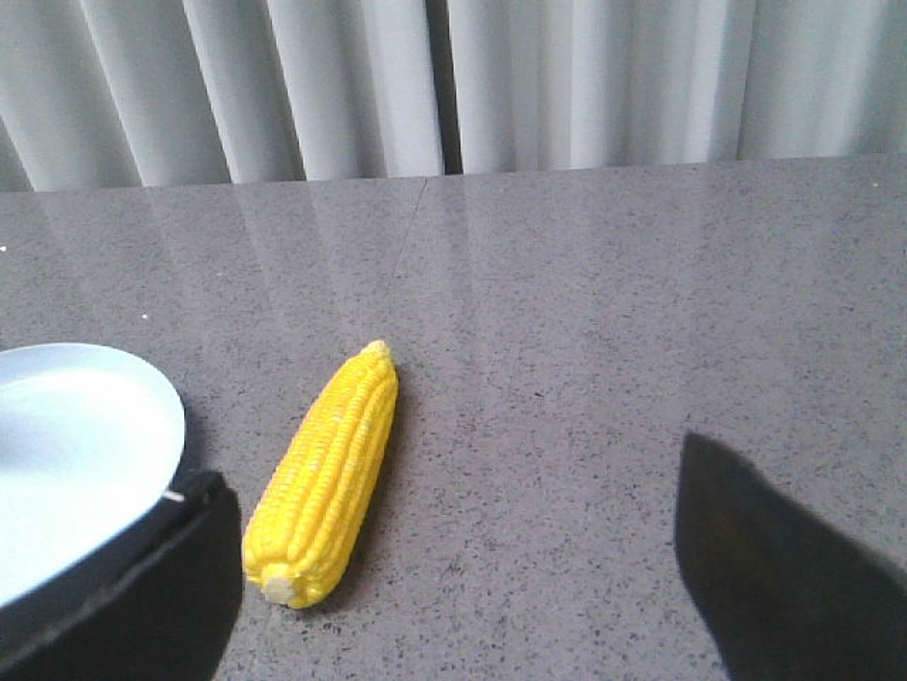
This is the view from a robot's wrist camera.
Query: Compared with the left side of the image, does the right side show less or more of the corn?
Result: less
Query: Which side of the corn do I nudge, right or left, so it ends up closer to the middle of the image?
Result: left
